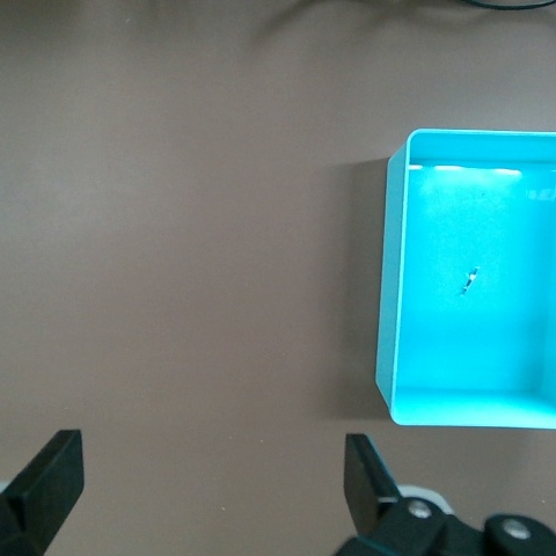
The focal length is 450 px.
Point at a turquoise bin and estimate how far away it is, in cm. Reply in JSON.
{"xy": [497, 323], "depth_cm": 58.2}
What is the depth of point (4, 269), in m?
0.592
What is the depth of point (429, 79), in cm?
56.1
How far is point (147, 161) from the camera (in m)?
0.576
